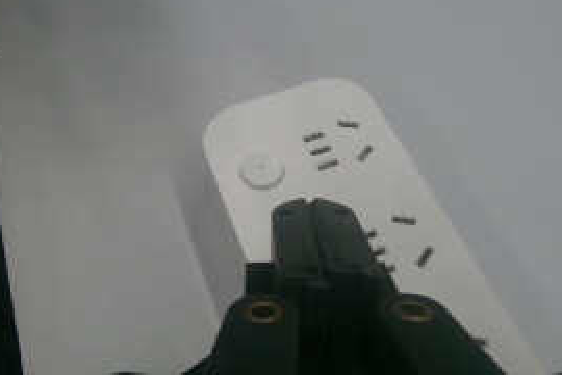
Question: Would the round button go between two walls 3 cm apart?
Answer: yes

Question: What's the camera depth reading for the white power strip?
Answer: 16.5 cm

